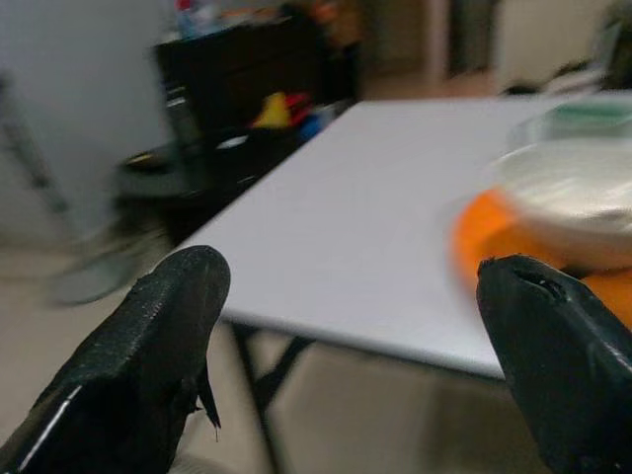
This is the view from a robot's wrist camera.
<question>How far does the camera sit from the surface at (x=147, y=346)? In metres, please. Return JSON.</question>
<answer>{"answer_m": 0.063}</answer>
<question>Which sits further from the lens, the surface at (x=327, y=303) or the surface at (x=521, y=266)? Return JSON.</question>
<answer>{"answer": "surface at (x=327, y=303)"}</answer>
<question>Distance of the surface at (x=532, y=173) from the lens? In metres, please. Return JSON.</question>
<answer>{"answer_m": 0.377}</answer>
<question>Is the surface at (x=459, y=449) less than 1 m out from the lens? Return JSON.</question>
<answer>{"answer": true}</answer>
<question>i need the depth for the surface at (x=450, y=261)
In metres, please. Return JSON.</question>
<answer>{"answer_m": 0.381}</answer>
